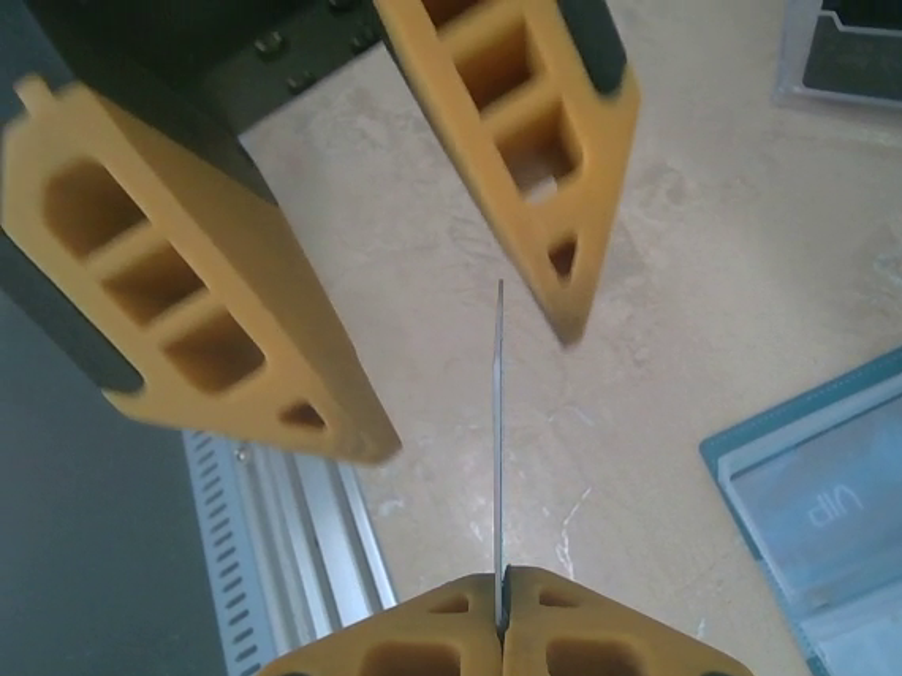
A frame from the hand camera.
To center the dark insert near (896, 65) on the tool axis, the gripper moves 18cm to the right and 7cm up.
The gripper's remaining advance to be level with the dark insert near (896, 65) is 26cm.
